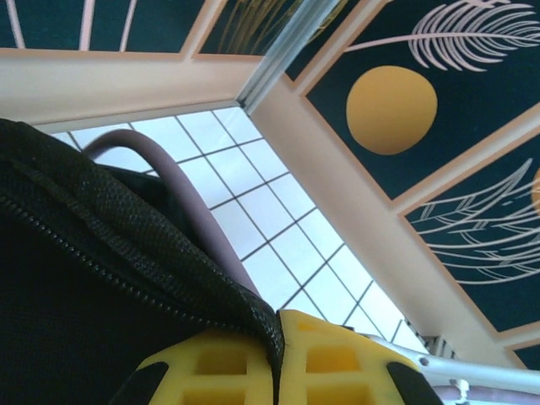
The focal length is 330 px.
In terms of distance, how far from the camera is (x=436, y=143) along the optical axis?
0.646 m

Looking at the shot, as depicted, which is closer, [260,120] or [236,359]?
[236,359]

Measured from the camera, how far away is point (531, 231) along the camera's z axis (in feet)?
1.979

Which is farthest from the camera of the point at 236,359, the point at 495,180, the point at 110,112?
the point at 495,180

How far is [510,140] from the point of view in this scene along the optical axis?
57.8 centimetres

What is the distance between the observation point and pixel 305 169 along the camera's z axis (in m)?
0.823

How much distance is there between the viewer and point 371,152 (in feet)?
2.375

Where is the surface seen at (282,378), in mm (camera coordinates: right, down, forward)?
(3, 32, 61)

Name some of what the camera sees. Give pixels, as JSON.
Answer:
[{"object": "bag", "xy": [102, 253]}]

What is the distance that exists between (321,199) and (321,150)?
4.56 inches

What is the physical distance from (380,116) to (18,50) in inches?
23.77

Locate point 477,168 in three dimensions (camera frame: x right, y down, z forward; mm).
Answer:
(392, -68, 619)

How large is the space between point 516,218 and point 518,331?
0.242 m

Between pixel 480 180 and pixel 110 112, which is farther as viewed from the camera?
pixel 480 180

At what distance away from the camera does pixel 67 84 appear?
18.06 inches

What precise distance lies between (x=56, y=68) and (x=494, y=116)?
0.687 m

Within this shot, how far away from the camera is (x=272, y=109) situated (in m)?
0.826

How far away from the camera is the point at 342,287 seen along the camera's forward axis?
2.153ft
